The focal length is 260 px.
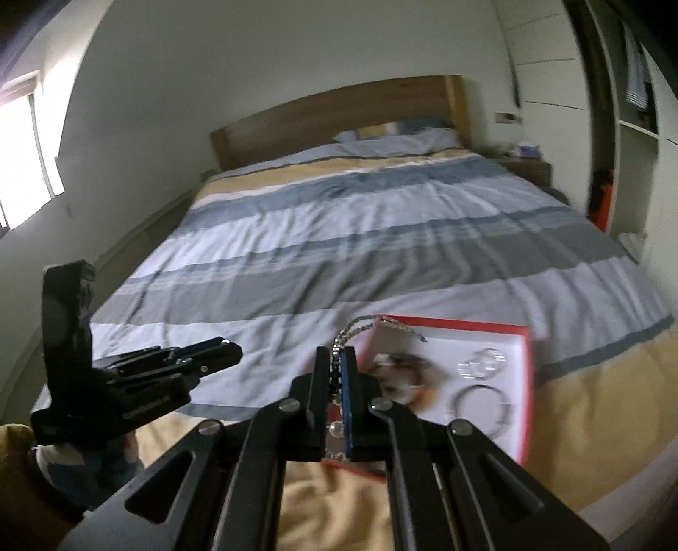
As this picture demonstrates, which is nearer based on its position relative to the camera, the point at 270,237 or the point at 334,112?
the point at 270,237

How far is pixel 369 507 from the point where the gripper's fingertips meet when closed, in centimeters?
19.4

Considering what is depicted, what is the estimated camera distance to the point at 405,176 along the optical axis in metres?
0.962

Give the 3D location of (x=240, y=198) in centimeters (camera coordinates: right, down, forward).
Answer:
(-50.5, -46.5, 128.1)

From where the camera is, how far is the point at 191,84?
1.344 metres

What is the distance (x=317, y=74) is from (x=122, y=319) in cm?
176.7

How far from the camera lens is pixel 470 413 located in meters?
0.241

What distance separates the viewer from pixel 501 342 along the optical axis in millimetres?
286

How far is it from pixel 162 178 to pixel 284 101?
1.135 meters

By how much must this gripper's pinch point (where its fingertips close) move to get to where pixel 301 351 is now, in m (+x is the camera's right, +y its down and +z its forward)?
(-0.051, 0.063, 0.251)

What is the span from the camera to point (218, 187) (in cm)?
139.9

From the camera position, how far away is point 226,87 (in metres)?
1.387

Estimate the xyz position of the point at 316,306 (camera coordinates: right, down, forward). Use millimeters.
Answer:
(-32, 37, 454)

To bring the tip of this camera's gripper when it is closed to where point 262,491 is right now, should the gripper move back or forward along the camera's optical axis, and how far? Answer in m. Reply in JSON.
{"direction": "back", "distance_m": 0.086}

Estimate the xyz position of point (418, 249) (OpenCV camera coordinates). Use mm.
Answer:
(171, -73, 511)

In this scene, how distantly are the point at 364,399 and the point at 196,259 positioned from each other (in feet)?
2.783

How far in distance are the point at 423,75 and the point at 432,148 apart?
626 millimetres

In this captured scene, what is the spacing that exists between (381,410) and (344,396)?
16mm

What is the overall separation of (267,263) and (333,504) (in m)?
0.529

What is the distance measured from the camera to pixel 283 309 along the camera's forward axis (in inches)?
18.19

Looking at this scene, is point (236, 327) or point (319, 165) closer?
point (236, 327)

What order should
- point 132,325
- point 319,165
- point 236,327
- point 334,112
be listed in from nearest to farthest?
point 236,327
point 132,325
point 319,165
point 334,112

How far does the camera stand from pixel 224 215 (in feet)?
3.656

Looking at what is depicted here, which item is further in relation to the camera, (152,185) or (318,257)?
(152,185)

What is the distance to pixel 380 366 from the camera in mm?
305

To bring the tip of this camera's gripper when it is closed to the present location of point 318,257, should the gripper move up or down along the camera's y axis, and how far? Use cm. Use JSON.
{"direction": "up", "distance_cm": 9.8}

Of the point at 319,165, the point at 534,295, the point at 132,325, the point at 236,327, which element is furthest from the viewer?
the point at 319,165
